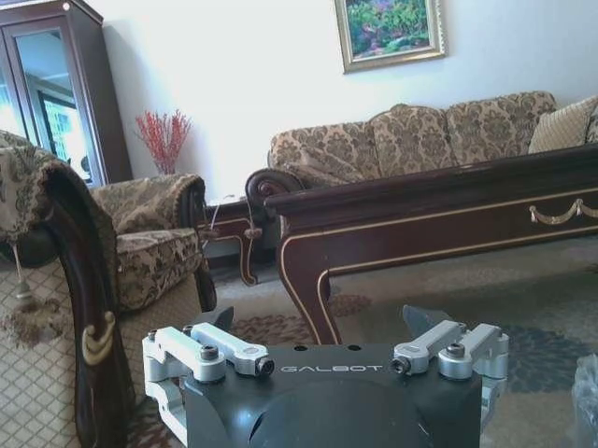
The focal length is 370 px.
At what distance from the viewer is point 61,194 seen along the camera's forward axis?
2.270 ft

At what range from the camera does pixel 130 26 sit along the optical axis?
2.81 m

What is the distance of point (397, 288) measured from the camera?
1673 millimetres

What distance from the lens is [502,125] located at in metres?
2.52

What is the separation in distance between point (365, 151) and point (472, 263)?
1.09 metres

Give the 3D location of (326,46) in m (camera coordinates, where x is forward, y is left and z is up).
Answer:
(2.817, -0.200, 1.411)

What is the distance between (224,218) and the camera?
213.2cm

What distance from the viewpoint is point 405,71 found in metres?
2.83

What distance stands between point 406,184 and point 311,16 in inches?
97.92

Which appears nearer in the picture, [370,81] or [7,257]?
[7,257]

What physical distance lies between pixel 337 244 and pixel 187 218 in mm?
803

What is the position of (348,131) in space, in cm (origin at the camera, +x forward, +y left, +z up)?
(260.5, -33.6, 69.6)

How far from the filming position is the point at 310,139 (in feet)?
8.54

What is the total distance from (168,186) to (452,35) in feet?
8.28

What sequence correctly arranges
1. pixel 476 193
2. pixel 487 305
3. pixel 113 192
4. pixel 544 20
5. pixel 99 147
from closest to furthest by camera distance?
pixel 476 193 < pixel 487 305 < pixel 113 192 < pixel 99 147 < pixel 544 20

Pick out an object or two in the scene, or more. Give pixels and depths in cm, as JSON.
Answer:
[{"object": "table", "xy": [420, 215], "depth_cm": 87.0}]

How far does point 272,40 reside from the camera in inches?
110.86
